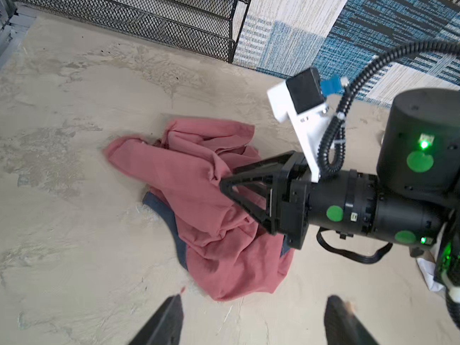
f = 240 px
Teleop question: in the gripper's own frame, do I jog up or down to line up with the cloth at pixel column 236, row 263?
down
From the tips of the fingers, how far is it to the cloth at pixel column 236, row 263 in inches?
9.7
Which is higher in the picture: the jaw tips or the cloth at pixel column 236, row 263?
the cloth at pixel column 236, row 263
